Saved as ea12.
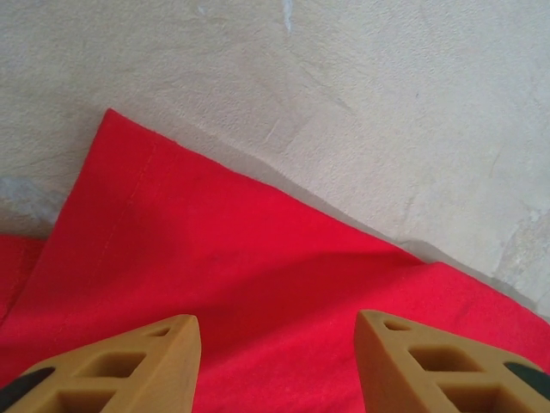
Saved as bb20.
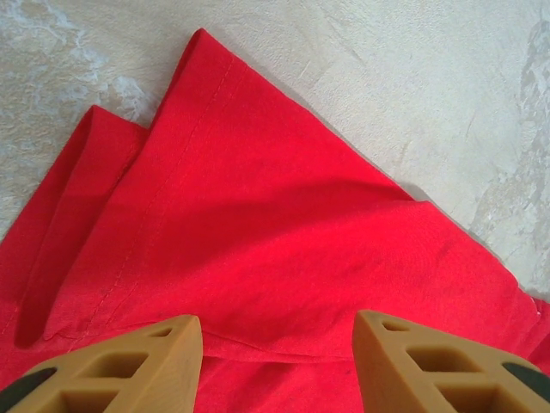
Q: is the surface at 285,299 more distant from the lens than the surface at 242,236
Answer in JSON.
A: {"value": true}
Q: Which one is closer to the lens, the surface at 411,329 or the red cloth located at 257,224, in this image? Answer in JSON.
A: {"value": "surface at 411,329"}
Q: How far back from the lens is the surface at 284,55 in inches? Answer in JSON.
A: {"value_in": 6.0}
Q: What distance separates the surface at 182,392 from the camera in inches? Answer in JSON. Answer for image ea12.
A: {"value_in": 3.1}
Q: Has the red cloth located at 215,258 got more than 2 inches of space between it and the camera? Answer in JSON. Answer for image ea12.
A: {"value": true}
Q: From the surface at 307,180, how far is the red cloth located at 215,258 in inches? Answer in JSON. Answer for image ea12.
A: {"value_in": 1.9}
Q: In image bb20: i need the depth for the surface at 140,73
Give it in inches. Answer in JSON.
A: {"value_in": 4.8}
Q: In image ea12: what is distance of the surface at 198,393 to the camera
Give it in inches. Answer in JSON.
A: {"value_in": 5.0}
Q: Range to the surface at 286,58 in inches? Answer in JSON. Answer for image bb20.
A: {"value_in": 6.0}
